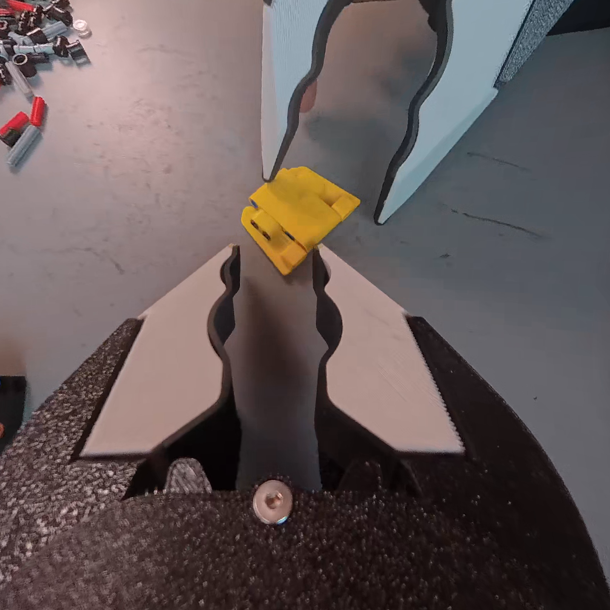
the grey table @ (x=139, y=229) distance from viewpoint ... 158 mm
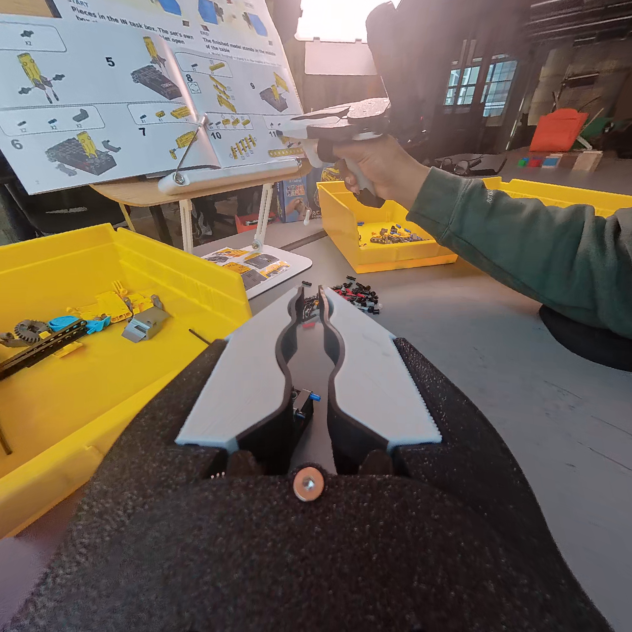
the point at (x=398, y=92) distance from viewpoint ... 292 mm
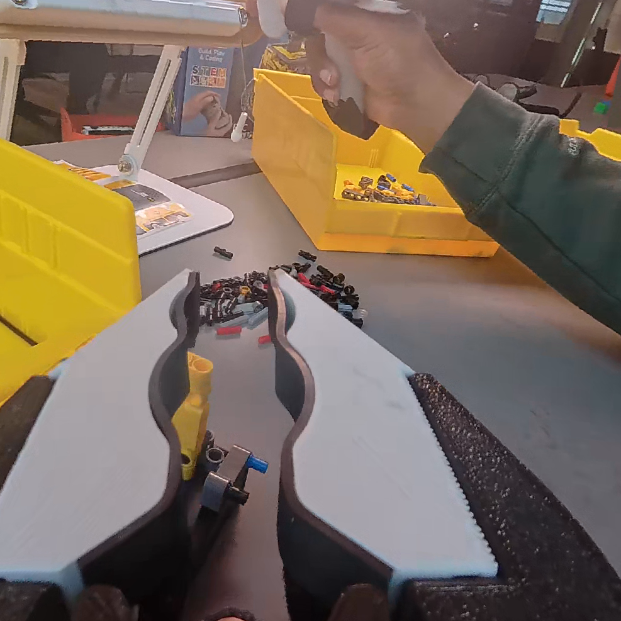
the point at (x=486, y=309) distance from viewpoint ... 435 mm
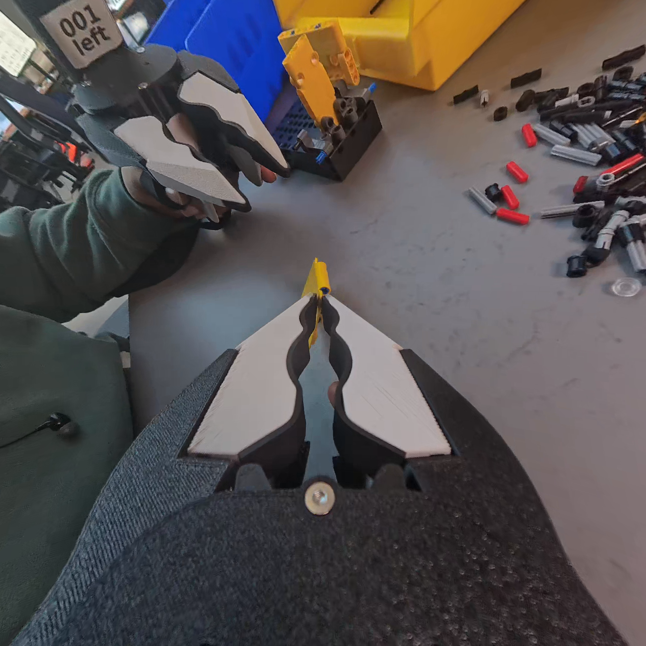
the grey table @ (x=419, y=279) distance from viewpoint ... 166 mm
